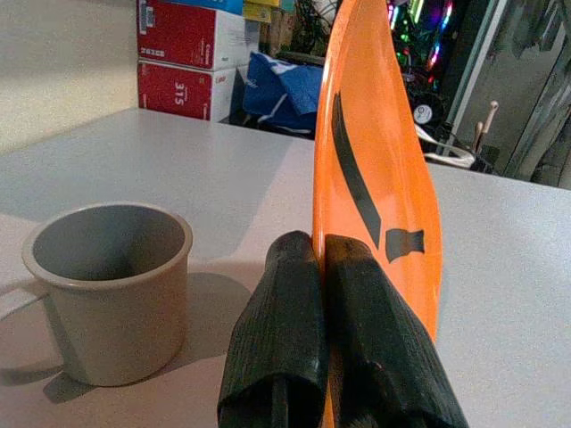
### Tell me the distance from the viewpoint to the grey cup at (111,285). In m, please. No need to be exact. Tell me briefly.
Measured from the camera, the grey cup at (111,285) is 0.17 m away.

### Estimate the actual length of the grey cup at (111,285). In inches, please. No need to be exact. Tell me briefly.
End to end, the grey cup at (111,285) spans about 4 in.

